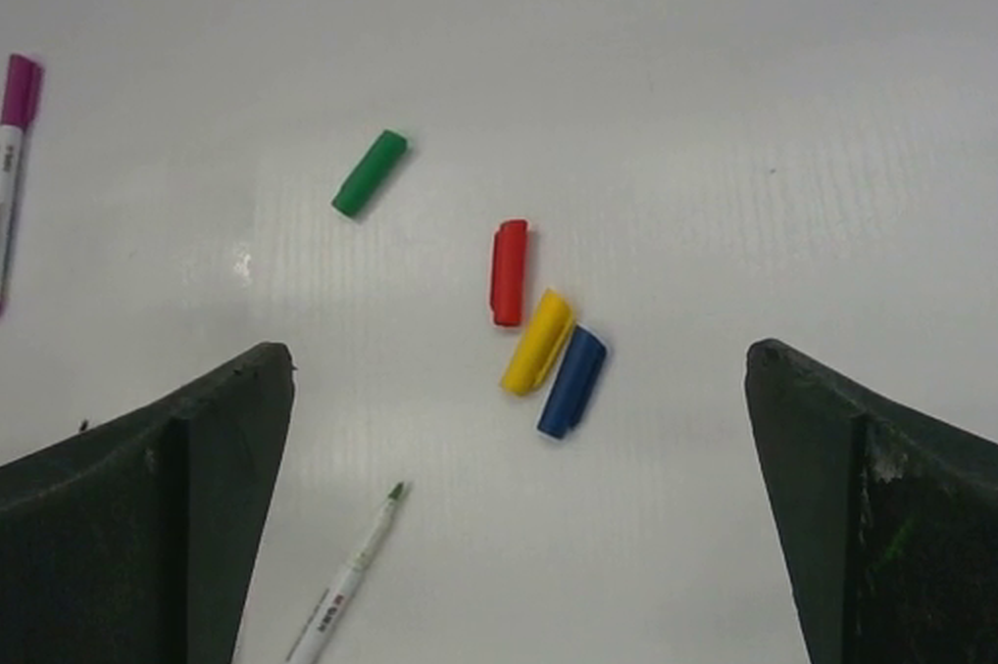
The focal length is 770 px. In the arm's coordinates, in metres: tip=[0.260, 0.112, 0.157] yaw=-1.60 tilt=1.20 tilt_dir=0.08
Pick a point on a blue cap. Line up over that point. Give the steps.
Blue cap: at (571, 382)
Spot straight below the gripper: (628, 429)
Error right in the picture: about -0.019 m
Error up in the picture: about 0.016 m
Picture right, in the arm's axes = (cos(yaw), sin(yaw)) = (cos(-1.60), sin(-1.60)) = (-0.029, -1.000)
Picture up, in the arm's axes = (-sin(yaw), cos(yaw)) = (1.000, -0.029)
Move = error right * picture right + error up * picture up = -0.019 * (-0.029, -1.000) + 0.016 * (1.000, -0.029) = (0.017, 0.019) m
Goal = tip + move = (0.260, 0.112) + (0.017, 0.019) = (0.277, 0.131) m
Length of the move = sqrt(0.017^2 + 0.019^2) = 0.025 m
Lined up before moving (within 0.02 m)? 0.025 >= 0.02, so no
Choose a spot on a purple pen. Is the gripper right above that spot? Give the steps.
Purple pen: at (0, 189)
Spot straight below the gripper: (628, 429)
Error right in the picture: about -0.307 m
Error up in the picture: about 0.125 m
Picture right, in the arm's axes = (cos(yaw), sin(yaw)) = (cos(-1.60), sin(-1.60)) = (-0.029, -1.000)
Picture up, in the arm's axes = (-sin(yaw), cos(yaw)) = (1.000, -0.029)
Move = error right * picture right + error up * picture up = -0.307 * (-0.029, -1.000) + 0.125 * (1.000, -0.029) = (0.134, 0.303) m
Goal = tip + move = (0.260, 0.112) + (0.134, 0.303) = (0.394, 0.415) m
Length of the move = sqrt(0.134^2 + 0.303^2) = 0.331 m
Lined up (within 0.02 m)? 0.331 >= 0.02, so no
